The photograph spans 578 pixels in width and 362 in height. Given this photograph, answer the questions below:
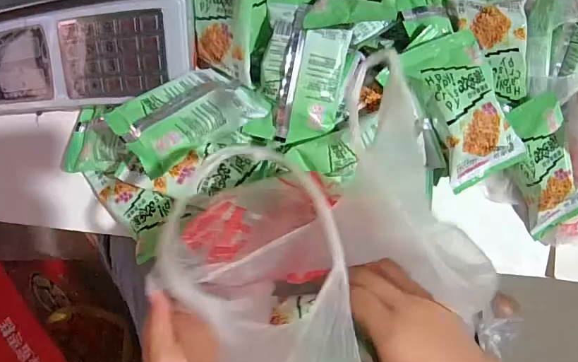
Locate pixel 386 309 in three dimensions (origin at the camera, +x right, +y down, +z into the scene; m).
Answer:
(0.065, 0.083, 0.273)

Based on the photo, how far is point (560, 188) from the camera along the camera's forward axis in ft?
1.204

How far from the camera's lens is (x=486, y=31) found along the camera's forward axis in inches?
14.54

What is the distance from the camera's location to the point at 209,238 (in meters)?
0.296

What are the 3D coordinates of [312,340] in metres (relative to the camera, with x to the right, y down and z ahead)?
(0.015, 0.096, 0.251)

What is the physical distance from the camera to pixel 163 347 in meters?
0.282

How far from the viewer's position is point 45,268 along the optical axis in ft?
2.591

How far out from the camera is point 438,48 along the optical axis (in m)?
0.365

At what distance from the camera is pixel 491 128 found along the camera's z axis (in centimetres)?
35.0

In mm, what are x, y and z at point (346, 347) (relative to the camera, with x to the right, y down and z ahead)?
(38, 105, 261)

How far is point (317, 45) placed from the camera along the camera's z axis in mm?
371

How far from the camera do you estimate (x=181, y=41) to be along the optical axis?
0.380m
